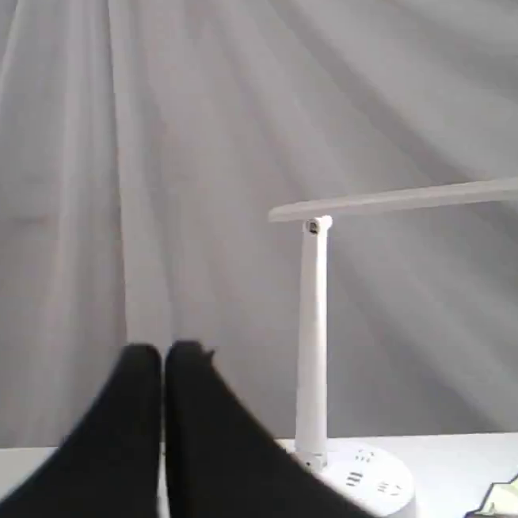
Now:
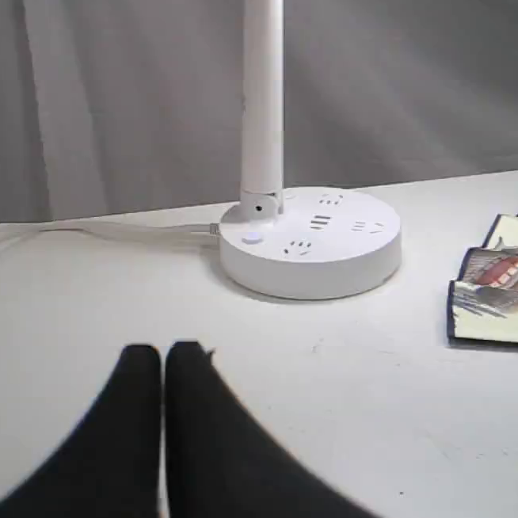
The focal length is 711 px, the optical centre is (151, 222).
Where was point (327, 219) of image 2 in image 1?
[359, 477]
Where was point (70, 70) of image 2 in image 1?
[155, 271]
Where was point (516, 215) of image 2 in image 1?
[507, 482]
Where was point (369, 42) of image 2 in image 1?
[414, 260]
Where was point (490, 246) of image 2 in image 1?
[484, 511]
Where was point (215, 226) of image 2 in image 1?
hidden
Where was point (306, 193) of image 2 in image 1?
[347, 447]
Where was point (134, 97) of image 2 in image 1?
[207, 295]
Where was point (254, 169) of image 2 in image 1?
[305, 435]
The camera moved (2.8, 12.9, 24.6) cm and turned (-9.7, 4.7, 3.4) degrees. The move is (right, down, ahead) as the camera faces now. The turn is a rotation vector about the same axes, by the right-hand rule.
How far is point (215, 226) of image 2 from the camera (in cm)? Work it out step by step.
In image 1: hidden, so can't triangulate
Depth by eye ~ 64.1 cm
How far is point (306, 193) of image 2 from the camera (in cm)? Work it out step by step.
In image 1: (347, 447)
Lens distortion: small
Without the rotation = (347, 447) rotated by (9.7, -4.7, -3.4) degrees = (288, 308)
Shift in y = 308 - 193 = 115 px
Pixels from centre = 308 - 222 = 86 px
Depth = (focal length * move down - pixels from centre * move ahead) / shift = (711 * 12.9 - 86 * 24.6) / 115 = (9171.9 - 2115.6) / 115 = 7056.3 / 115 = 61.4 cm
